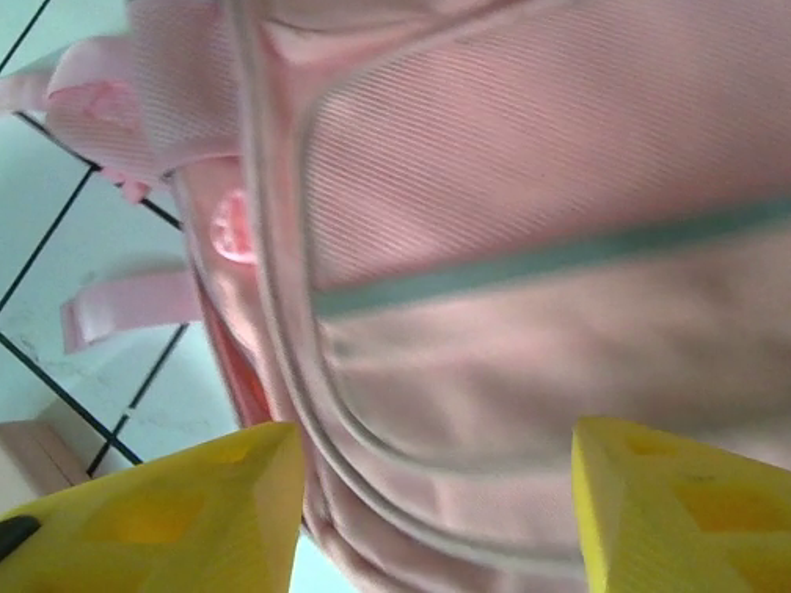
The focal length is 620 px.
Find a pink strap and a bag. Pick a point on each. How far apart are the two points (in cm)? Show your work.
Pink strap: at (160, 298), depth ≈ 29.5 cm
Bag: at (534, 134), depth ≈ 19.2 cm
Gap across the image ≈ 17.2 cm
Depth gap = 29.5 − 19.2 = 10.3 cm
Distance = √(gap across the image² + depth gap²) = √(17.2² + 10.3²) = 20.0 cm
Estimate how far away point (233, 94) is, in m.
0.263
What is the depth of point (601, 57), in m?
0.194
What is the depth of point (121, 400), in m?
0.293
